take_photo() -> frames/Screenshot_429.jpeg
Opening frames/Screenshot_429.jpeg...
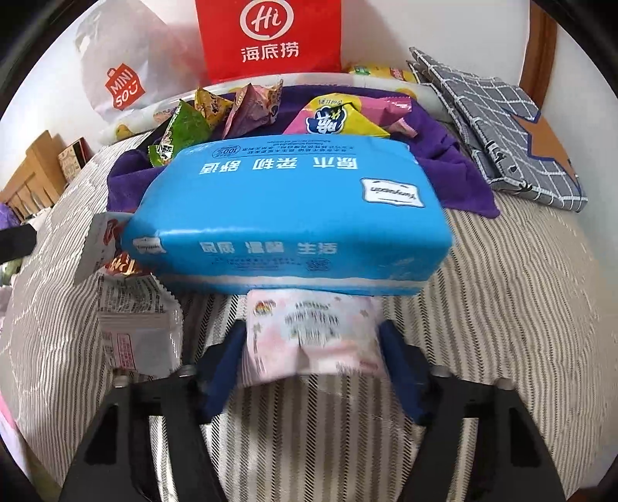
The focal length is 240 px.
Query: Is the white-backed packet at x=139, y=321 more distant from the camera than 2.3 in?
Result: yes
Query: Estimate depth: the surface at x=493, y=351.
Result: 4.3 in
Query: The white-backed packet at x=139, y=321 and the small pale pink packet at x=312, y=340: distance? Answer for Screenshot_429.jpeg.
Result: 3.6 in
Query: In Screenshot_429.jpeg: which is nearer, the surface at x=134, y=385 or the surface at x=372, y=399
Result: the surface at x=134, y=385
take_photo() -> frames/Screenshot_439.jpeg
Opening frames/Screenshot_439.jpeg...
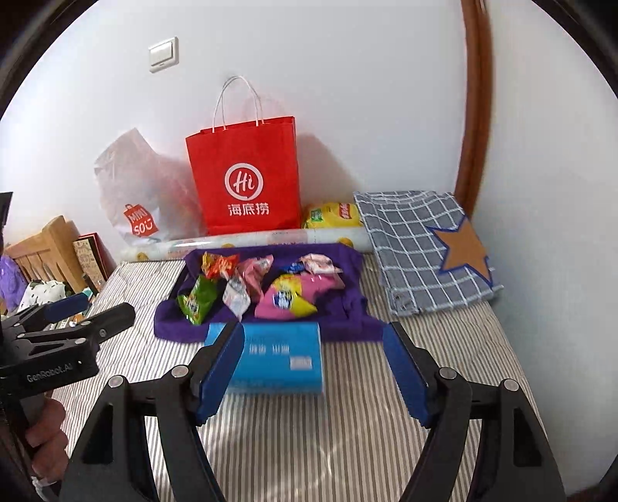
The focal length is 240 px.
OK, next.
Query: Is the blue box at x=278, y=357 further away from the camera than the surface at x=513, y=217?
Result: no
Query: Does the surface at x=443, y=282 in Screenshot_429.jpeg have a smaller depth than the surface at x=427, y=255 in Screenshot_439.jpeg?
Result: yes
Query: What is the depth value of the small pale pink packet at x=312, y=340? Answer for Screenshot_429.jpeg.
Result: 3.7 in
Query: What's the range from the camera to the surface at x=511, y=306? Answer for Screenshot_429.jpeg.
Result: 4.9 in
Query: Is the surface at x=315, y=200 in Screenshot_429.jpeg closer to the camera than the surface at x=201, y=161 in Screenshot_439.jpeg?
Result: yes
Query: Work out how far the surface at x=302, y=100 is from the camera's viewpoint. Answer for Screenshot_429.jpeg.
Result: 10.8 in
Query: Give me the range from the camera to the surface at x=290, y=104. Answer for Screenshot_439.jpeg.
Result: 18.2 in
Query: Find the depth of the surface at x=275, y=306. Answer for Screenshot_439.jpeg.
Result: 14.2 in
